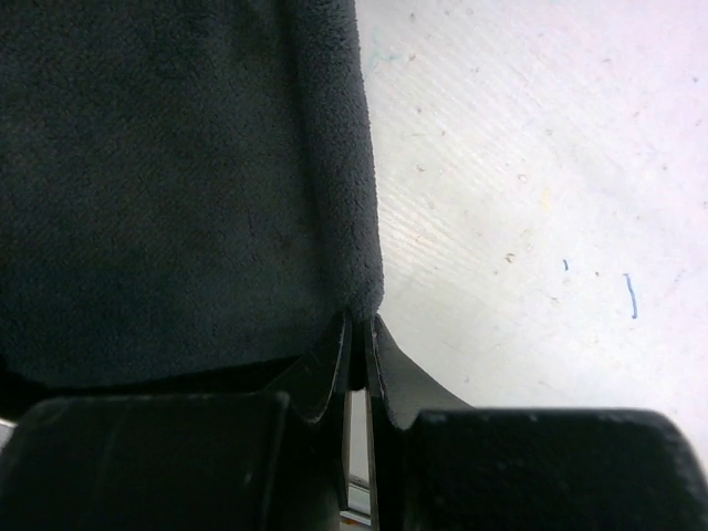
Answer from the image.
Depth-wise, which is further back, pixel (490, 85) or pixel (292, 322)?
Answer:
The farther one is pixel (490, 85).
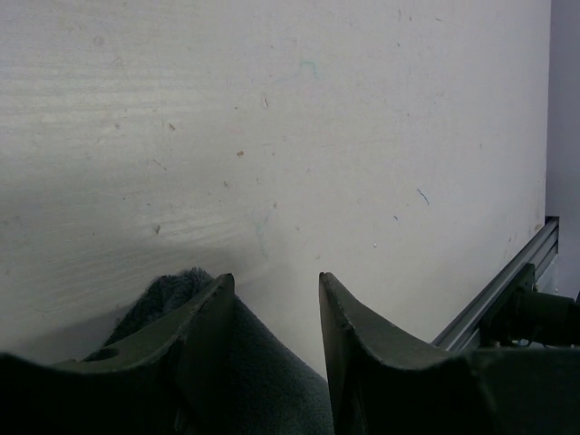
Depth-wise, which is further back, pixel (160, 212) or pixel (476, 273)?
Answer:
The farther one is pixel (476, 273).
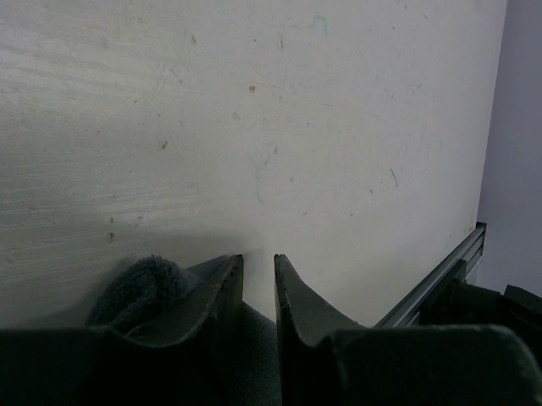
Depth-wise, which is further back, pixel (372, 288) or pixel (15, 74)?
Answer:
The farther one is pixel (372, 288).
